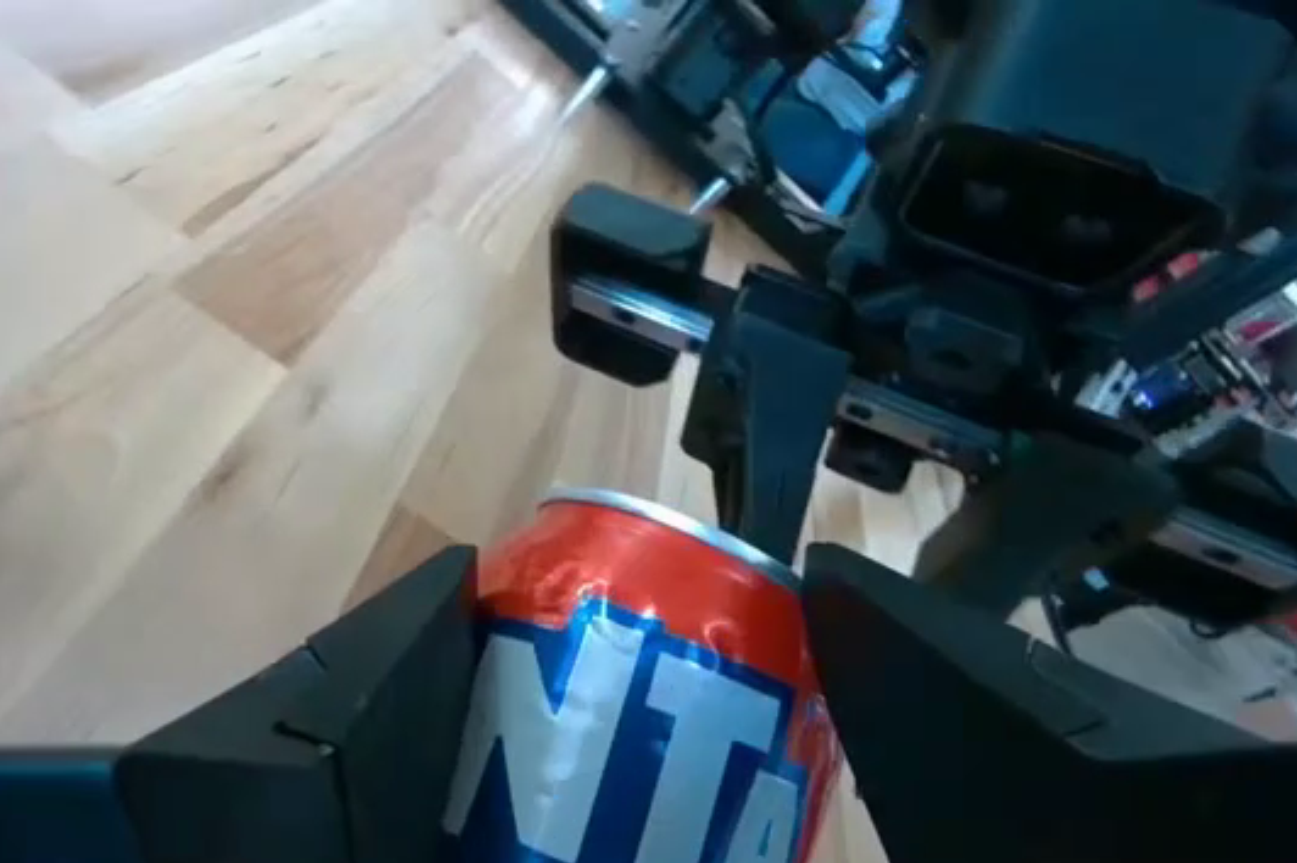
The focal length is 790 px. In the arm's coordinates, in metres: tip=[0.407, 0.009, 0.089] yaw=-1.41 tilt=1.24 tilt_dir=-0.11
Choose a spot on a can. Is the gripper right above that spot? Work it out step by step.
Can: pixel (652, 744)
Where the gripper would land: (651, 583)
Gap right in the image ≈ -0.002 m
Gap up in the image ≈ -0.023 m
Image right, in the arm's axes = (cos(yaw), sin(yaw)) = (cos(-1.41), sin(-1.41)) = (0.160, -0.987)
Image up, in the arm's axes = (-sin(yaw), cos(yaw)) = (0.987, 0.160)
Move = gap right × image right + gap up × image up = -0.002 × (0.160, -0.987) + (-0.023) × (0.987, 0.160) = (-0.023, -0.002) m
New position = tip + move = (0.407, 0.009) + (-0.023, -0.002) = (0.384, 0.007) m
Distance to move = √((-0.023)² + (-0.002)²) = 0.023 m
Lined up (within 0.02 m)? 0.023 ≥ 0.02, so no
